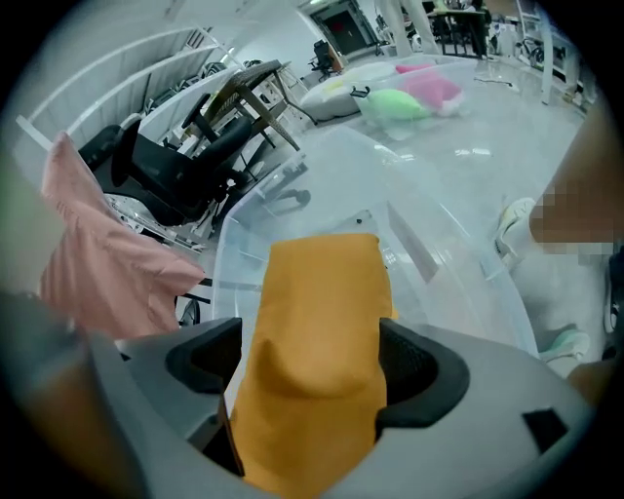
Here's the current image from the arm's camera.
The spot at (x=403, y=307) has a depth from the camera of 0.32 m.
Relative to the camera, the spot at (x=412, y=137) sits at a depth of 0.52 m.
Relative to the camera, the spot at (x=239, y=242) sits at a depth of 0.43 m.
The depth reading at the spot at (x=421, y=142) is 0.48 m.
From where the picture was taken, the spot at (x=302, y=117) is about 1.45 m away.
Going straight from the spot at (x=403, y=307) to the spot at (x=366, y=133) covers 0.91 m.
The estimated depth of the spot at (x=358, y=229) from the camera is 0.48 m.
